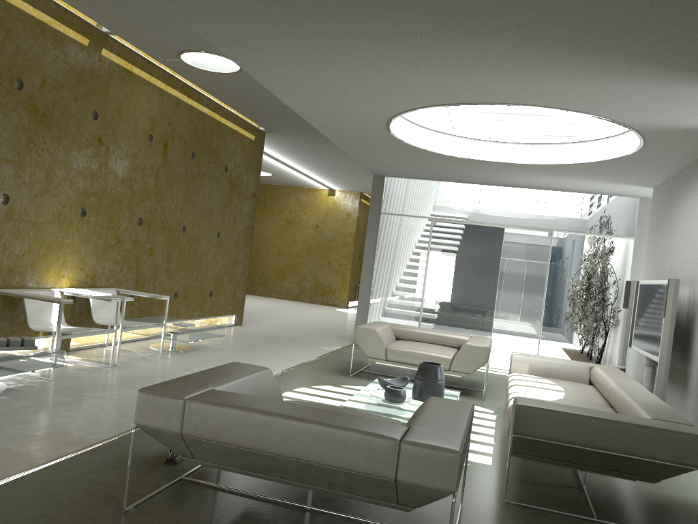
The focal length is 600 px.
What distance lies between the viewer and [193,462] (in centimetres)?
288

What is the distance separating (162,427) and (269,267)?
49.2ft

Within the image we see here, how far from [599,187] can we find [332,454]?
6.96 meters

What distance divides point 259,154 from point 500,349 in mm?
5027

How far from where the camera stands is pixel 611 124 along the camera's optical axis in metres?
6.10

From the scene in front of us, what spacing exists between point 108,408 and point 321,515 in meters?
2.14

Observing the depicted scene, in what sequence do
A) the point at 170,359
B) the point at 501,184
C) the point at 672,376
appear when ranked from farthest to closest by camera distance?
the point at 501,184 > the point at 170,359 > the point at 672,376

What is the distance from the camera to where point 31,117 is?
5413 mm

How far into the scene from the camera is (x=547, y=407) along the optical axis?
3.47 metres

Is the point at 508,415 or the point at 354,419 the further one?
the point at 508,415

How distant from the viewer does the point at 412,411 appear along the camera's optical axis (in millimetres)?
4595

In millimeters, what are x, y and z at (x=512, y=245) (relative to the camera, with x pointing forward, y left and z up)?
(8965, -2421, 248)

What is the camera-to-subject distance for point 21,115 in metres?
5.30

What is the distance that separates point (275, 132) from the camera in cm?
1015

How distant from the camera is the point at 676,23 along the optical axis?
10.3ft

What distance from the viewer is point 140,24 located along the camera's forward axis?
5819 mm

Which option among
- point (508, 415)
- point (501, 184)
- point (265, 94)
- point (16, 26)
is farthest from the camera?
point (501, 184)

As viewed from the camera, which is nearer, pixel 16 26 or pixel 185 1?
pixel 185 1

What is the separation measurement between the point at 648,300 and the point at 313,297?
38.4ft

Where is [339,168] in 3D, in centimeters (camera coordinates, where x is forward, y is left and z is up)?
(1318, 22, 204)

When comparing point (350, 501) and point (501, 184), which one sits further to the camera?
point (501, 184)

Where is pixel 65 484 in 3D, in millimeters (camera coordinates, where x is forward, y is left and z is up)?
(2992, 1405, -1101)

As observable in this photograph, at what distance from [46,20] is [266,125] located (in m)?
4.52
